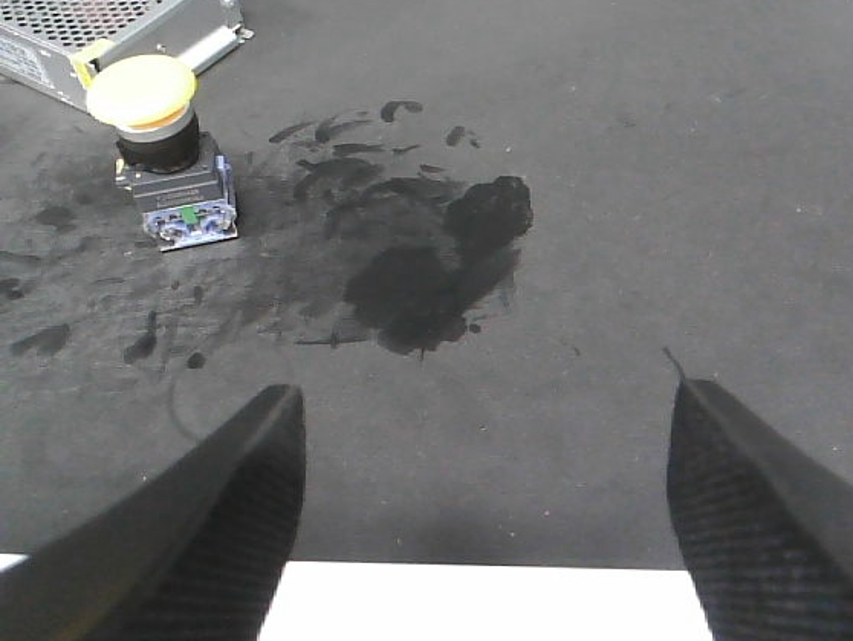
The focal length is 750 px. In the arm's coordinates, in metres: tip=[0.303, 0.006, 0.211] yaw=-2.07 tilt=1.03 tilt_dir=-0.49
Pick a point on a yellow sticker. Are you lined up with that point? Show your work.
Yellow sticker: pixel (80, 60)
Going straight down, the gripper lands at: (484, 610)
Gap right in the image ≈ -0.190 m
Gap up in the image ≈ 0.236 m
Image right, in the arm's axes = (cos(yaw), sin(yaw)) = (cos(-2.07), sin(-2.07)) = (-0.479, -0.878)
Image up, in the arm's axes = (-sin(yaw), cos(yaw)) = (0.878, -0.479)
Move = gap right × image right + gap up × image up = -0.190 × (-0.479, -0.878) + 0.236 × (0.878, -0.479) = (0.298, 0.054) m
Target = tip + move = (0.303, 0.006) + (0.298, 0.054) = (0.601, 0.060) m
Distance to move = √(0.298² + 0.054²) = 0.303 m
Lined up (within 0.02 m)? 0.303 ≥ 0.02, so no
